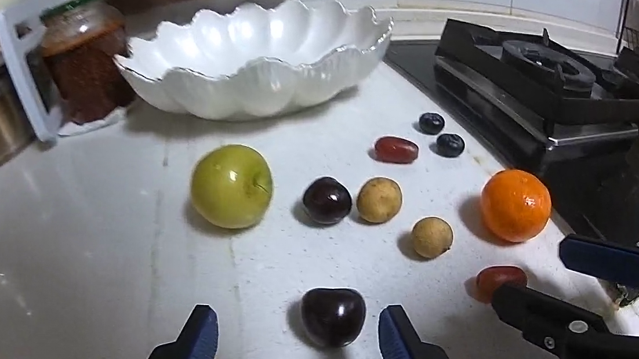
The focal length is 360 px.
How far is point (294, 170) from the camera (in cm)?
24.9
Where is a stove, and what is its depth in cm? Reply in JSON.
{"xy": [538, 113], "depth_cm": 24.3}
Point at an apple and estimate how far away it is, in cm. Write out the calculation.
Location: (232, 181)
Edge pixels: (231, 144), (231, 228)
Size in pixels = 228 − 144 = 84 px
True size ≈ 4.7 cm
Depth = focal length × true size / size in pixels = 360 × 4.7 / 84 = 20.1 cm
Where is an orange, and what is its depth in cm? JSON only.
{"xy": [515, 205], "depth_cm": 16.9}
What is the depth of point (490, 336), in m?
0.148
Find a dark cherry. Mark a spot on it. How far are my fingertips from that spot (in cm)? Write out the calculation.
Where the fingertips would meet: pixel (296, 313), depth ≈ 13.1 cm
Dark cherry: pixel (331, 312), depth ≈ 14.3 cm
Ahead = object depth − fingertip depth = 14.3 − 13.1 = 1.2 cm
Right of the fingertips ≈ 1.5 cm
Down from the fingertips ≈ 0.3 cm
Total distance = √(ahead² + right² + down²) = √(1.2² + 1.5² + 0.3²) = 1.9 cm
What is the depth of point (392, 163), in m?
0.248
